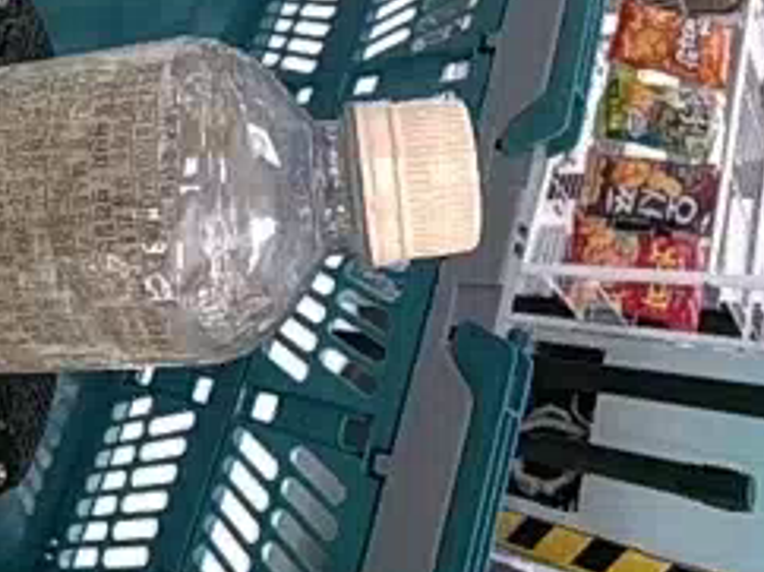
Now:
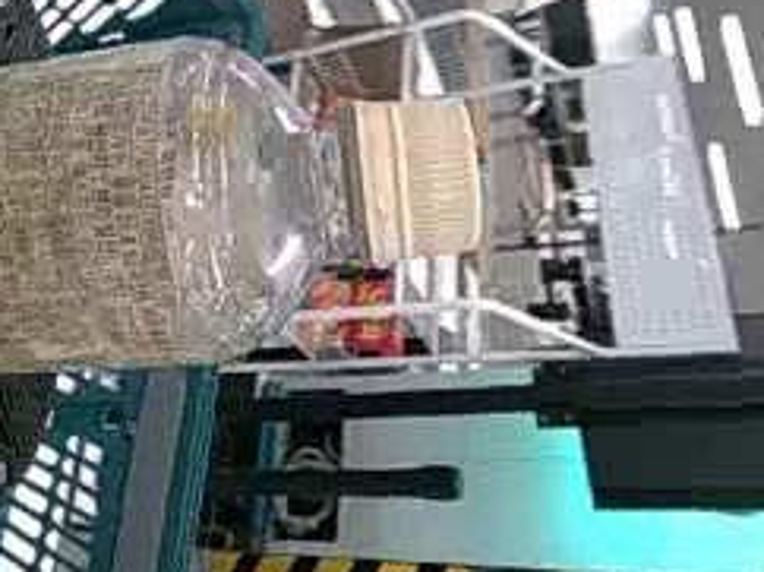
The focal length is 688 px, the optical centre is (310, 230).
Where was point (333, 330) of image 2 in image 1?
[610, 289]
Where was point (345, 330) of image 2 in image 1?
[626, 292]
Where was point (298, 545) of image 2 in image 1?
[530, 505]
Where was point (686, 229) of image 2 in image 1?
out of view
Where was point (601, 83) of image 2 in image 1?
out of view
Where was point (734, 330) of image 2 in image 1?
out of view
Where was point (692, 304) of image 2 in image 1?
out of view
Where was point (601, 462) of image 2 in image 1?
out of view
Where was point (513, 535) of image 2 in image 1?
out of view
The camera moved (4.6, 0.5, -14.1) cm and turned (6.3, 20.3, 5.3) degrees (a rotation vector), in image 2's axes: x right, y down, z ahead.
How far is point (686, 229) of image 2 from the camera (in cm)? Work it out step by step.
Same point in image 1: out of view, so can't triangulate
Estimated depth ≈ 130.5 cm
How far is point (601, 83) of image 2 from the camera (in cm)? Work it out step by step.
Same point in image 1: out of view, so can't triangulate
Estimated depth ≈ 154.1 cm
